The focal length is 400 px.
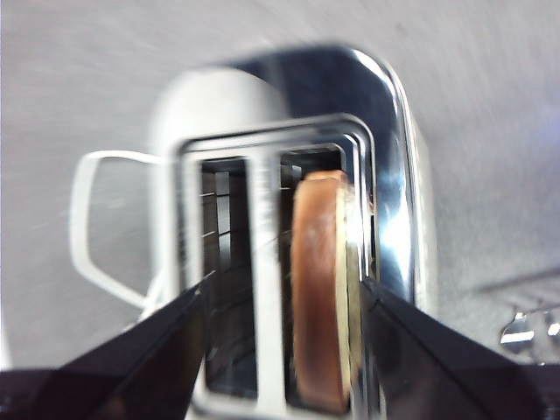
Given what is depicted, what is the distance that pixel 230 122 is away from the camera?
0.22 metres

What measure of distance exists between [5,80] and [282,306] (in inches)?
23.05

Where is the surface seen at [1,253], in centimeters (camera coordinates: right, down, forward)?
(-41.9, 6.3, 58.5)

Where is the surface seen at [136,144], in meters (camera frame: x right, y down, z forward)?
(-0.182, -0.080, 0.483)

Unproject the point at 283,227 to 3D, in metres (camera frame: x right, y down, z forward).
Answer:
(-0.002, 0.009, 0.219)

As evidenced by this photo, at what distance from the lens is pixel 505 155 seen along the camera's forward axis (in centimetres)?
33.1

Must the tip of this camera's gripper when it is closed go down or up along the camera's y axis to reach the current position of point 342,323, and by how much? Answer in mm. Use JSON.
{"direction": "down", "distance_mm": 20}

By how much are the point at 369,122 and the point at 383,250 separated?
0.207ft

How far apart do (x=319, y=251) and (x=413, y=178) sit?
0.206 feet

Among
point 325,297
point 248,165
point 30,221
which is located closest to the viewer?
point 325,297

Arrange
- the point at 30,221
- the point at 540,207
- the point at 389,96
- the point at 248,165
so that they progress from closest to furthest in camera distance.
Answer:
the point at 389,96
the point at 248,165
the point at 540,207
the point at 30,221

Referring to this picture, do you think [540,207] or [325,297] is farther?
[540,207]

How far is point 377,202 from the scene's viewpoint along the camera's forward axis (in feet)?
0.64

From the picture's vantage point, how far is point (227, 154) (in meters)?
0.23

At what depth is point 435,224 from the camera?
354 mm

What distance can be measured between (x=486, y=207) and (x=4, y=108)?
25.15 inches

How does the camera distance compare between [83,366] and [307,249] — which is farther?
[307,249]

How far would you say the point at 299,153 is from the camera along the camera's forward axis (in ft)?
0.71

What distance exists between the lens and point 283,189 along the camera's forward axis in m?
0.22

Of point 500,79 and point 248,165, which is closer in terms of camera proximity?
point 248,165

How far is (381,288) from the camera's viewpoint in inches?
4.68

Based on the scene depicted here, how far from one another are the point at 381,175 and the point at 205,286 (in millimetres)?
104

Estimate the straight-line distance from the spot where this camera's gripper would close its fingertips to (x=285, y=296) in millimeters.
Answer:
100

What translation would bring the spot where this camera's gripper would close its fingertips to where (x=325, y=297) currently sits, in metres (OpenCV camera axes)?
(0.015, 0.007, 0.044)

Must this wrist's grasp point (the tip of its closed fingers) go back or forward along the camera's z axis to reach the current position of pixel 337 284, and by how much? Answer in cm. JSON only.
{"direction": "forward", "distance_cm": 4.6}

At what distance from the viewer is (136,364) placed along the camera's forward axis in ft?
0.27

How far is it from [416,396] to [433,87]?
317 mm
